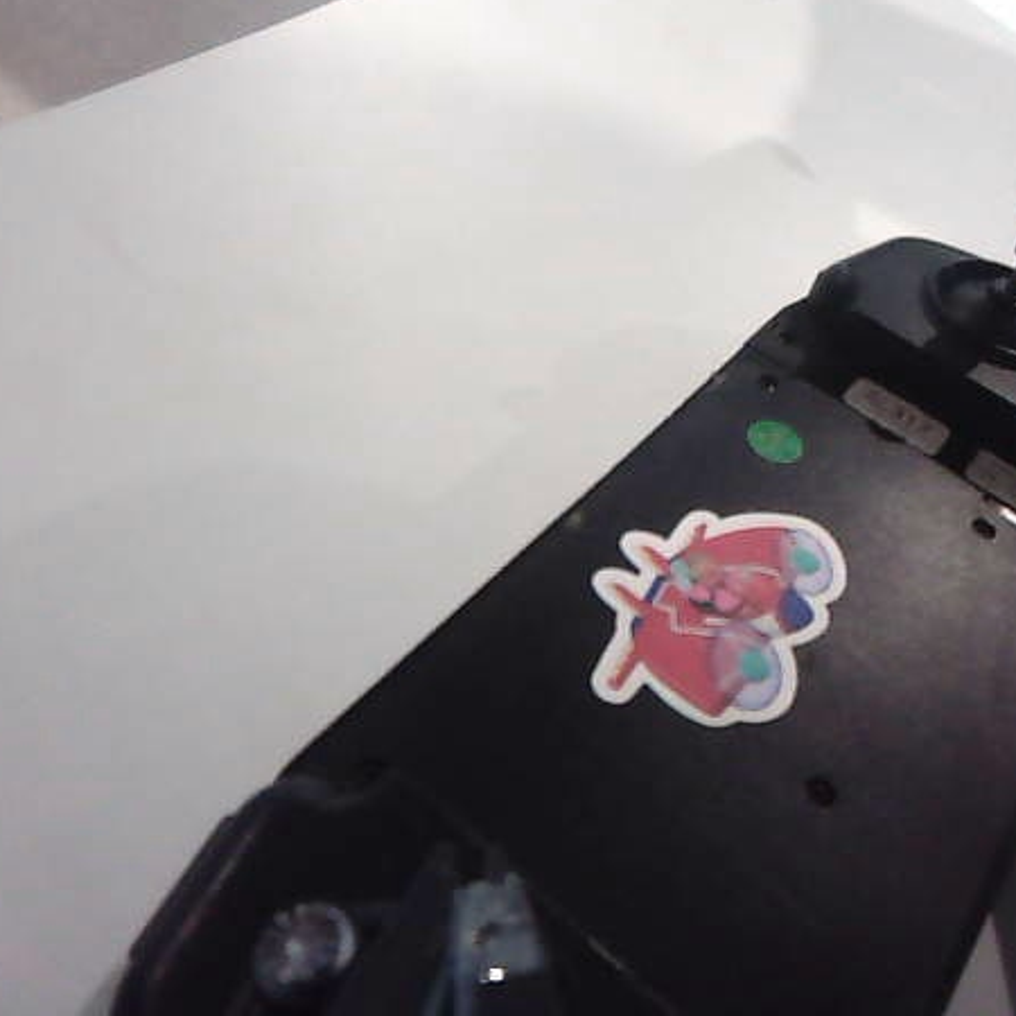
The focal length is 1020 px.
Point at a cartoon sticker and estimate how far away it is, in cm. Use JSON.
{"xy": [714, 617], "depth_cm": 15.4}
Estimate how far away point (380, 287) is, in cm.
20.9
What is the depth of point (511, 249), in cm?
22.8
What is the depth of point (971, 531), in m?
0.177
